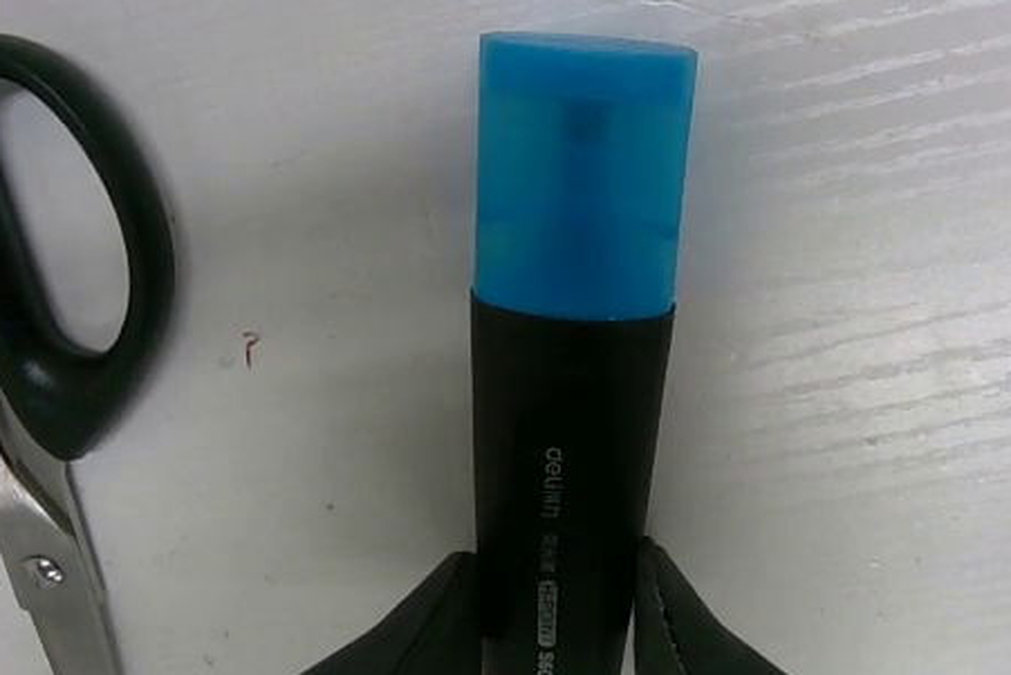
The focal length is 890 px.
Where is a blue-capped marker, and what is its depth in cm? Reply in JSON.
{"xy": [583, 119], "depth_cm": 10.3}
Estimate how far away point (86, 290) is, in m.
0.13
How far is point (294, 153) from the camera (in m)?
0.12
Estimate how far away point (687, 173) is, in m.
0.12
